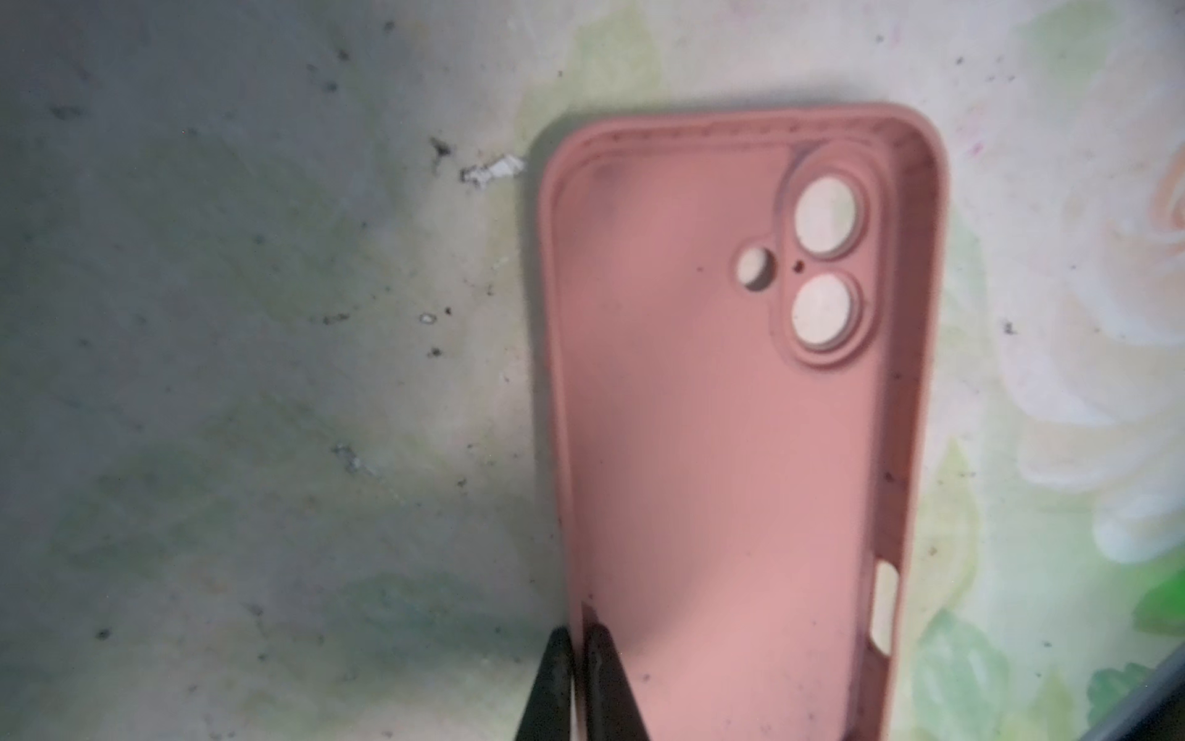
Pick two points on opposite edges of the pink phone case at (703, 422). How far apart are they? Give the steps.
Real size ≈ 7.7 cm
Edge pixels: (552, 418), (920, 428)
Size in the image = √((920 - 552)² + (428 - 418)²) = 368 px
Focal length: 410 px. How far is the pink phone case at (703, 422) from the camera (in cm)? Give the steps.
Distance from the camera = focal length · real size / size in the image = 410 · 7.7 / 368 = 8.6 cm
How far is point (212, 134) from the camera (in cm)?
7.0
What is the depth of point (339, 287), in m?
0.076
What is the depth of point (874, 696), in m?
0.101
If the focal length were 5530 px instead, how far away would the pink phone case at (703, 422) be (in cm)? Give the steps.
Distance from the camera = focal length · real size / size in the image = 5530 · 7.7 / 368 = 115.7 cm
